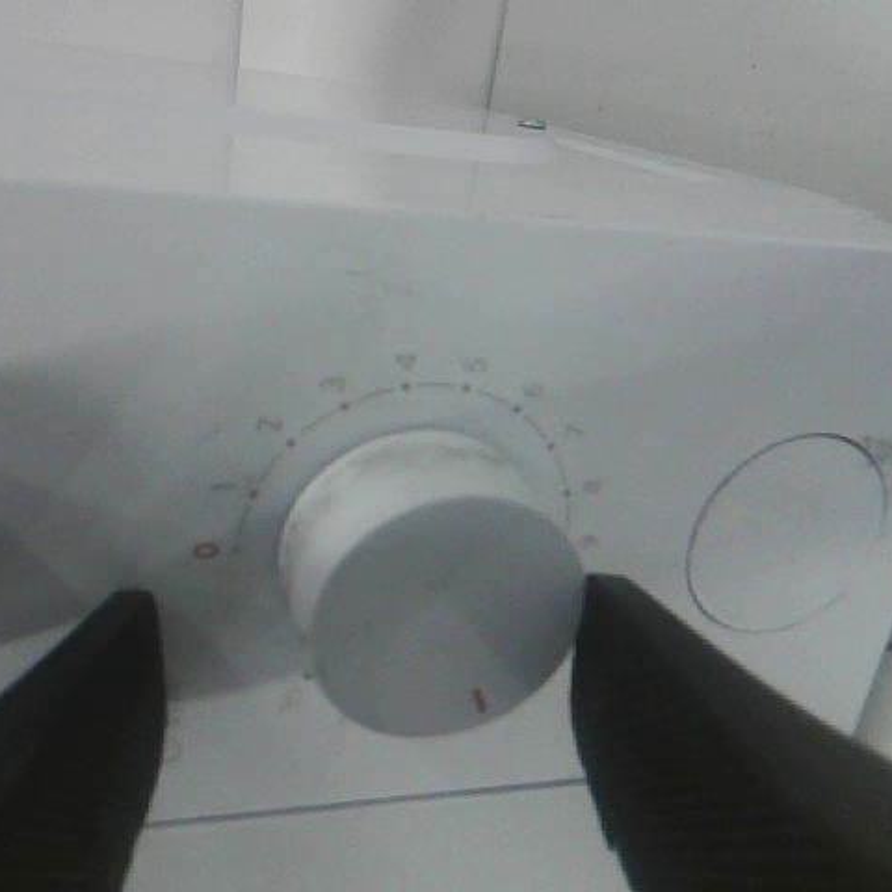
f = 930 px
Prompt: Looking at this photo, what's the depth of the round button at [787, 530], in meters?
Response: approx. 0.144 meters

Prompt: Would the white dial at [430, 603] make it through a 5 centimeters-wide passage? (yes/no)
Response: yes

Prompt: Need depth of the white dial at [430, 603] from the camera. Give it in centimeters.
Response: approx. 11.4 centimeters

